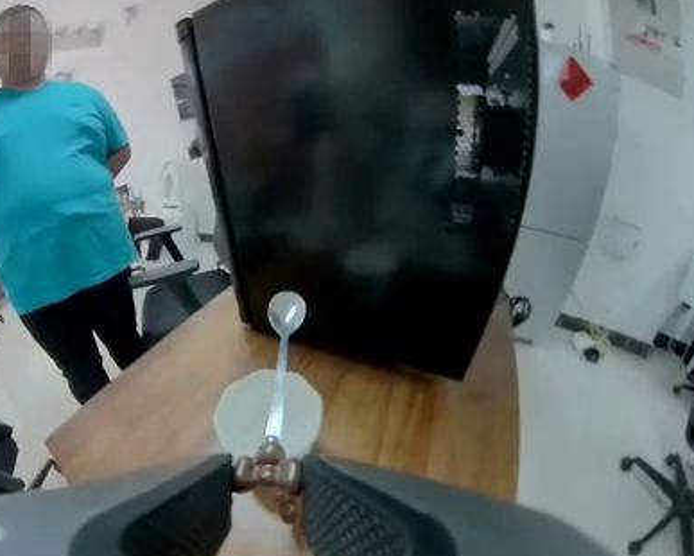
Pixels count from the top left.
dist the cup at (248, 413) to the spoon at (287, 314) (cm)? Use a full sentence. Going straight from the cup at (248, 413) to the spoon at (287, 314) covers 13.8 cm.
dist pixel (368, 201) to pixel (133, 137) (cm)? Use a full sentence. Going straight from pixel (368, 201) to pixel (133, 137) covers 352.7 cm.
dist pixel (72, 122) to pixel (234, 347) (cm)? Use a full sentence. Going straight from pixel (72, 122) to pixel (234, 347) covers 77.1 cm.
dist pixel (399, 269) to pixel (264, 309) (cm)? Use a full sentence. Going straight from pixel (399, 269) to pixel (264, 309) covers 22.8 cm.
What distance separates pixel (72, 122) from the camera (cm)? Use a full sentence. The depth at pixel (72, 122) is 45.6 cm.
